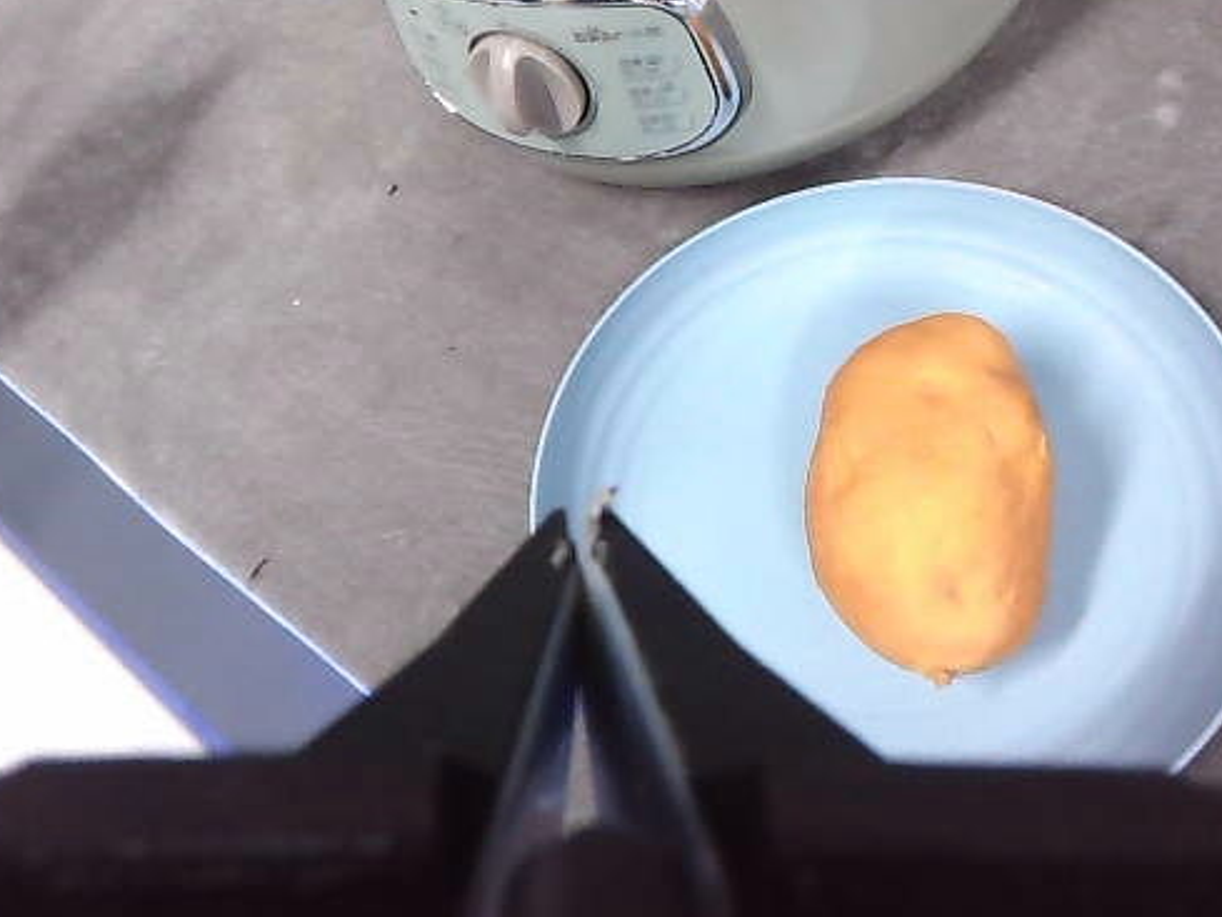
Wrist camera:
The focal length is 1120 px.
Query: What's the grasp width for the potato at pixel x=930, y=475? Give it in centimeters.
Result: Maybe 5.8 centimeters.
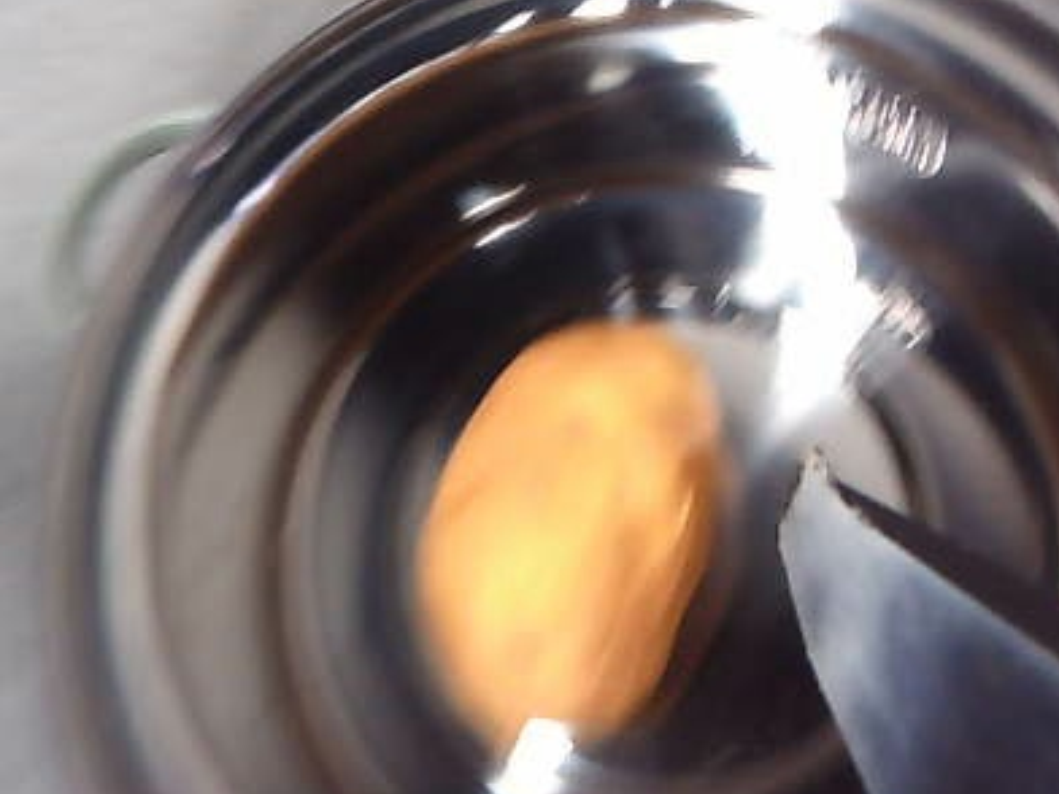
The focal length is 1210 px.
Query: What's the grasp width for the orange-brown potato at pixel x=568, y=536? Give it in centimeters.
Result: Maybe 5.9 centimeters.
